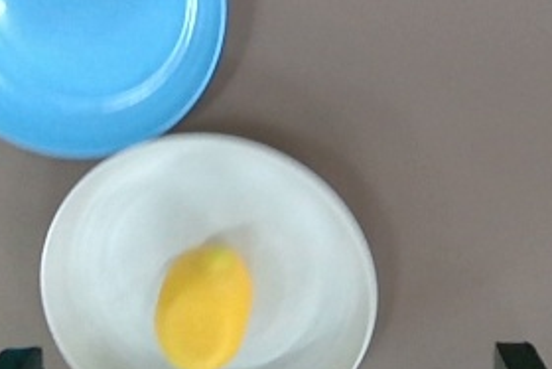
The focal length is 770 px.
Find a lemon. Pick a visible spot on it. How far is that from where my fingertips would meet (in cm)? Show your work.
Where the fingertips would meet: pixel (270, 360), depth: about 16.4 cm
Lemon: pixel (207, 287), depth: about 47.1 cm
Forward = object depth - fingertip depth = 47.1 - 16.4 = 30.7 cm
Right of the fingertips: about -5.9 cm
Down from the fingertips: about 6.7 cm
Total distance = sqrt(forward^2 + right^2 + down^2) = sqrt(30.7^2 + (-5.9)^2 + 6.7^2) = 32.0 cm
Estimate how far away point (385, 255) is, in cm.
52.8
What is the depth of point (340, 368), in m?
0.510
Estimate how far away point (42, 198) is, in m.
0.529
